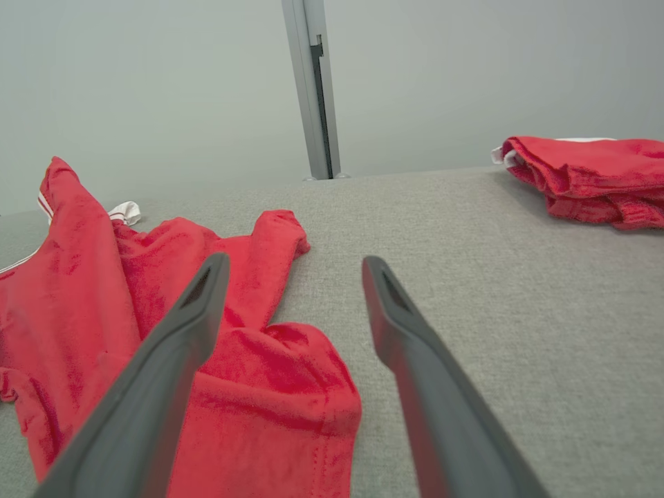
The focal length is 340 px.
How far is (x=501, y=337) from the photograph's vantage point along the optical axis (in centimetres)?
20.1

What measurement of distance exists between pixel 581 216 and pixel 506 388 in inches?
6.77

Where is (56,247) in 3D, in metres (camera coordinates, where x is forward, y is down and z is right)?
(0.284, -0.001, -0.252)

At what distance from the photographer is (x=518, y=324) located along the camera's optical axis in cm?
20.6

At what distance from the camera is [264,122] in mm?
676

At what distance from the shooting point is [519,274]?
239mm

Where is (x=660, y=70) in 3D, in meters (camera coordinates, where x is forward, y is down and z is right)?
(0.567, -0.289, 0.535)

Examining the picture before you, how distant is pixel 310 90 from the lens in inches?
25.16

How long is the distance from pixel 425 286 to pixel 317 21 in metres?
0.539

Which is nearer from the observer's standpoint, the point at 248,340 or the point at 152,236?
the point at 248,340

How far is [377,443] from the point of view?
0.525 feet

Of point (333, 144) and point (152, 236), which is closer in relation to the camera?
point (152, 236)

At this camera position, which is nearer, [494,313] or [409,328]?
[409,328]

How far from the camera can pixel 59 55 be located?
0.632m

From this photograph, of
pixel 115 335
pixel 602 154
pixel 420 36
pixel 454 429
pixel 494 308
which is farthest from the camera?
pixel 420 36

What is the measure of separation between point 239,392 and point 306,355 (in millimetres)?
36

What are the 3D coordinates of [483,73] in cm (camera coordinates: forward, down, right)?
(59.6, -30.0, 25.8)

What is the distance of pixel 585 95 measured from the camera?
60.1 cm

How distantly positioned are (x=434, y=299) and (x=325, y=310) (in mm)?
71

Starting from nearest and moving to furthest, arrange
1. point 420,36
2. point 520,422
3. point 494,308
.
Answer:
point 520,422
point 494,308
point 420,36

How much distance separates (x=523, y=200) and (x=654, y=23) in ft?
1.608

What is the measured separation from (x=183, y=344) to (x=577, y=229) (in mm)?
302

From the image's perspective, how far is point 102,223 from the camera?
0.300 m
